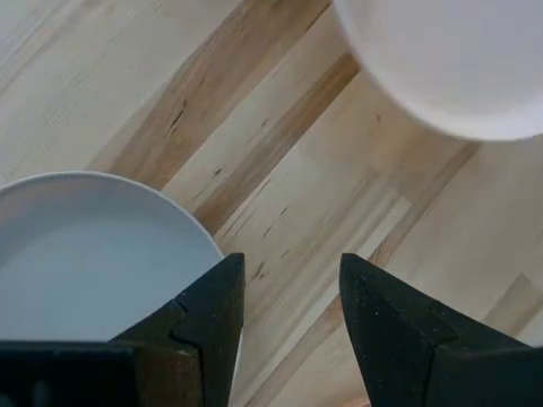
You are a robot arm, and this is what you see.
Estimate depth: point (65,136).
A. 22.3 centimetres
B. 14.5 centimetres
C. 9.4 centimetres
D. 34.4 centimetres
A. 22.3 centimetres

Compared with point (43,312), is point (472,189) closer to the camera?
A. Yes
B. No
B. No

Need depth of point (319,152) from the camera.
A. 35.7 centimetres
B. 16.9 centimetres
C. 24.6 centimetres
C. 24.6 centimetres

